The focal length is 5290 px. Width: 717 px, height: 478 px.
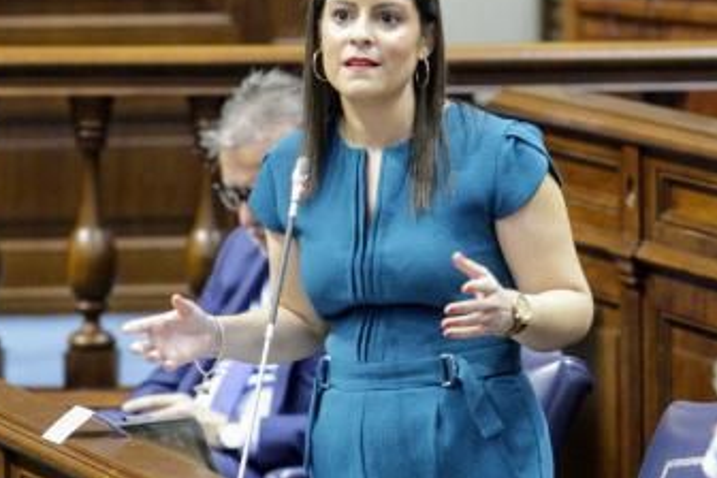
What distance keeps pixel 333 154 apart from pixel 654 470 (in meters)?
1.06

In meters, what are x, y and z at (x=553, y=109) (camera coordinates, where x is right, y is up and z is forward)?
(0.36, 0.24, 9.81)

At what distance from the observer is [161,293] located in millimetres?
12869

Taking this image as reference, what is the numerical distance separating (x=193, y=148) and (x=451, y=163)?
7108mm

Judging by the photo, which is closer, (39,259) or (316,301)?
(316,301)

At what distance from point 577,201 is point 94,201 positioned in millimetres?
1340

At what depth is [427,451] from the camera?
20.3 ft

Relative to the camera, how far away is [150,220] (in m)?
13.5

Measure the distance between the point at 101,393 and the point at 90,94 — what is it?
28.1 inches

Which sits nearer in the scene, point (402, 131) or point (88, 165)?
point (402, 131)

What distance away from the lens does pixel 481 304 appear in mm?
5758

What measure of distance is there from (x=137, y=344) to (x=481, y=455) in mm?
427

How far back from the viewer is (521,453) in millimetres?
6343

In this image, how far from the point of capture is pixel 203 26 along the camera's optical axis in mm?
13499

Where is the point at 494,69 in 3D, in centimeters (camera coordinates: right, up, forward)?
(27, 34, 1068)

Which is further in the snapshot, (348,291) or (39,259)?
(39,259)

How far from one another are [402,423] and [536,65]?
4504mm

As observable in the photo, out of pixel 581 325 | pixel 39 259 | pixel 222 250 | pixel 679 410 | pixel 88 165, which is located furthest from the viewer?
pixel 39 259

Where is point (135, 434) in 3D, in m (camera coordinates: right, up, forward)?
(-0.29, -0.26, 6.95)

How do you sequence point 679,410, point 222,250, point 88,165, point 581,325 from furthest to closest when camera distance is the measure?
point 88,165 → point 222,250 → point 679,410 → point 581,325

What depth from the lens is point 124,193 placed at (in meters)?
13.4

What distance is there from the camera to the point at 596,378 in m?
9.34

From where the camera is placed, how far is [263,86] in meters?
8.73
